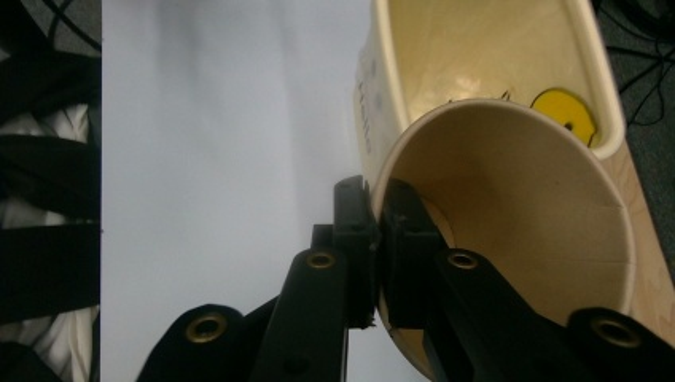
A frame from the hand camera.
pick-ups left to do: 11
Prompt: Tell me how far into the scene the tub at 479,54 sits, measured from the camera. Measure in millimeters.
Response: 336 millimeters

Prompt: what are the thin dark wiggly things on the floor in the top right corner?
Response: they look like cables.

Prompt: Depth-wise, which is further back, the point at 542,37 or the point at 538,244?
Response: The point at 542,37

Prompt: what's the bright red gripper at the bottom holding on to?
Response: the gripper is black, not red, and it's holding the rim of a cup.

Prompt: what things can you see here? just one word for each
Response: gripper, cup, tub, cables, cloth, carpet

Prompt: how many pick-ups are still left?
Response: 11 pick-ups

